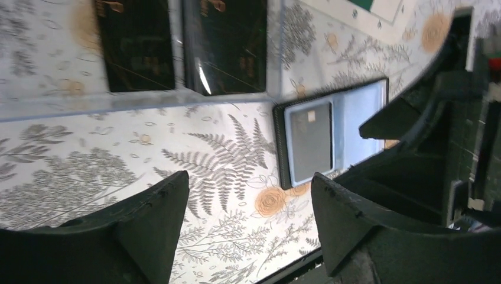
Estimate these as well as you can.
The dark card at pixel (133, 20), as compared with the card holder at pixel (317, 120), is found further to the left in the image.
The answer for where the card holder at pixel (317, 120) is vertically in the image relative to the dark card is down.
